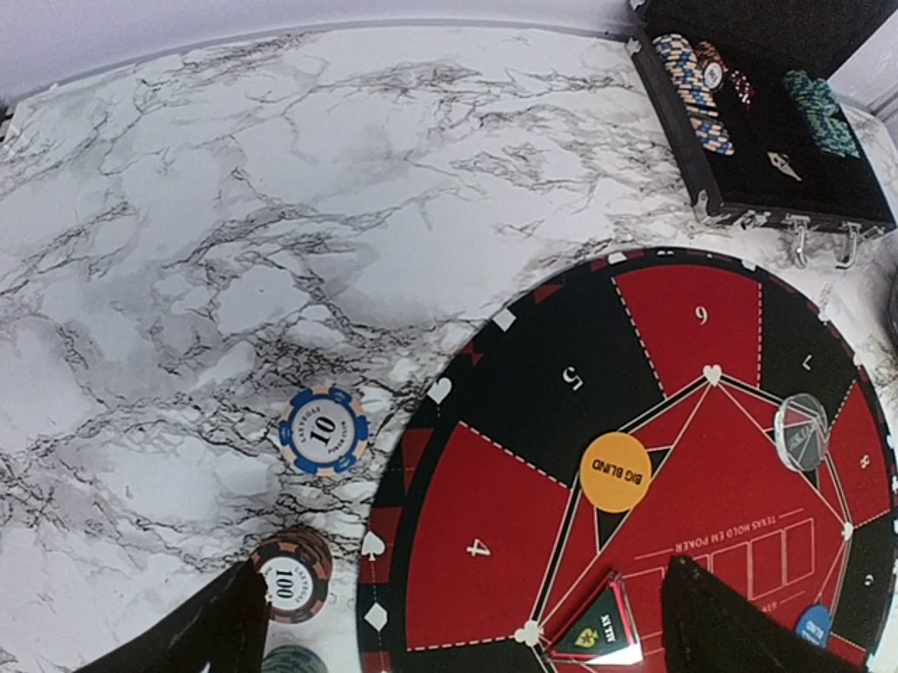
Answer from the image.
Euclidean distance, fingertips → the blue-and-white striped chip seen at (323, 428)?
4.9 in
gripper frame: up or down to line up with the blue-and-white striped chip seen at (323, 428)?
down
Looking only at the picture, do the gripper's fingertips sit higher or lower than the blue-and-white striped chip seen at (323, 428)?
lower
